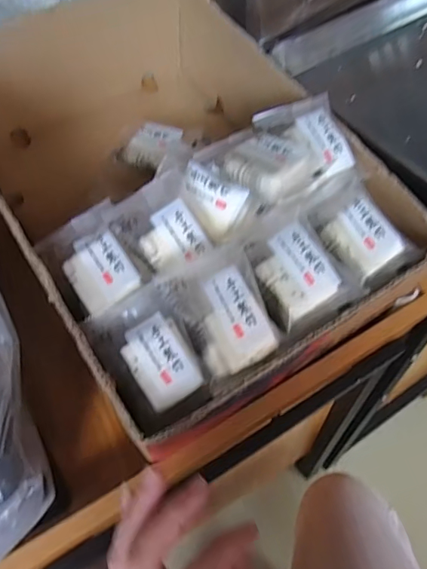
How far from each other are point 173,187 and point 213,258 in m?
0.073

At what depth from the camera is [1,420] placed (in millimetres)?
272

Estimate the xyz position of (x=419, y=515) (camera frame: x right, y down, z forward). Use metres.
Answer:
(0.471, 0.530, 1.108)

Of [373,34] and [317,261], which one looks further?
[373,34]

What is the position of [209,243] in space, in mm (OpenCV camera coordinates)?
(-3, -33, 390)

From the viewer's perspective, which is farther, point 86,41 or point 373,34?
point 373,34

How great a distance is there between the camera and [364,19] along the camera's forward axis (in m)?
0.713

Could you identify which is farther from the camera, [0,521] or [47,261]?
[47,261]

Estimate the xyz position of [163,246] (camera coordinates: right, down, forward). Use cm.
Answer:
(-3.9, -3.0, 38.1)

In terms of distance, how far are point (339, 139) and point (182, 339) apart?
0.220 metres

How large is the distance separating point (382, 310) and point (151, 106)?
389 mm

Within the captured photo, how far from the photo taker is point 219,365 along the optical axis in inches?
13.61

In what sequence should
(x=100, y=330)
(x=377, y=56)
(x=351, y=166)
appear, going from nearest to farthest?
(x=100, y=330), (x=351, y=166), (x=377, y=56)

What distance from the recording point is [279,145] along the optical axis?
0.401 m

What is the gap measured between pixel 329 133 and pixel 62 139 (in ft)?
1.124

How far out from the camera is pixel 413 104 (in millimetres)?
871

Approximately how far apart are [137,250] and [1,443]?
0.172m

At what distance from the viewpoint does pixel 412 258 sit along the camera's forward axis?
0.389 meters

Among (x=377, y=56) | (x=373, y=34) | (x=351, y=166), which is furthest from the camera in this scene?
(x=377, y=56)

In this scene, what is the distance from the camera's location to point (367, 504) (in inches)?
23.10

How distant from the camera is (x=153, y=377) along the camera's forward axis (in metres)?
0.344

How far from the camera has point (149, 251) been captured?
379mm

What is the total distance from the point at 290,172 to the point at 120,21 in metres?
0.335
